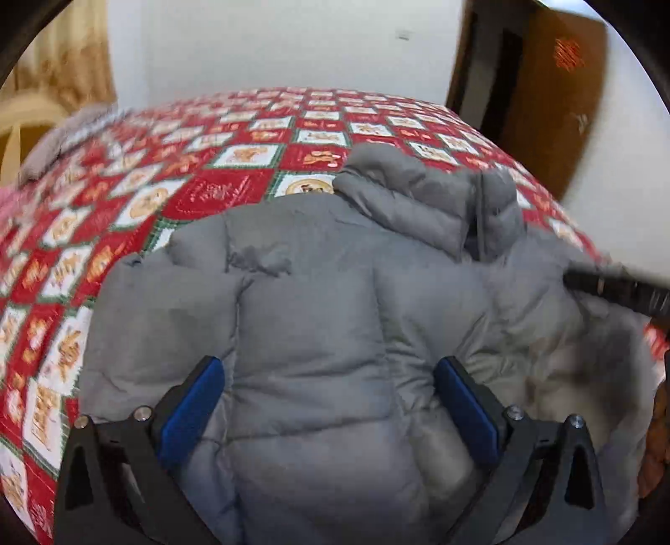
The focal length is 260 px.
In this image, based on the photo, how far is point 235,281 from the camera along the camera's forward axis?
0.461 ft

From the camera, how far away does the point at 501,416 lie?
0.209 feet

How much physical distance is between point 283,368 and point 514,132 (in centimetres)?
276.4

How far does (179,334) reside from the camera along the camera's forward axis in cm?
11.1

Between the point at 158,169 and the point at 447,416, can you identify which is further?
the point at 158,169

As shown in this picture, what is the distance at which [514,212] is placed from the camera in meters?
0.196

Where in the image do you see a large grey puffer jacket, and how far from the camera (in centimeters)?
(318, 302), 12.9 centimeters

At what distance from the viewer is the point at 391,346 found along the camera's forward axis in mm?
121

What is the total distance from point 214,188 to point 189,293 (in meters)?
0.163

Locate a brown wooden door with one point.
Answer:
(549, 97)

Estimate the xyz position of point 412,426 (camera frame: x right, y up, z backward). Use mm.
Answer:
(36, -59, -93)

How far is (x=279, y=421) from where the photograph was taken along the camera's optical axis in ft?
0.301

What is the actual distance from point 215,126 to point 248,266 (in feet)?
1.522

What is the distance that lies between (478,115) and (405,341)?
4.266 m

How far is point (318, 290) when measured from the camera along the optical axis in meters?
0.135

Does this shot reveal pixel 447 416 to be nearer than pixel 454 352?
Yes

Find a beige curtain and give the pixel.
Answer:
(55,67)

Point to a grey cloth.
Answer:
[63,143]

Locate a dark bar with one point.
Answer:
[616, 289]

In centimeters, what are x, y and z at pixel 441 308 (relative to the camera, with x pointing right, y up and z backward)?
(6.3, -1.2, -13.4)

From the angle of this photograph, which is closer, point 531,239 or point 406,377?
point 406,377

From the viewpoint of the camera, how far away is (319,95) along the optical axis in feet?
2.268
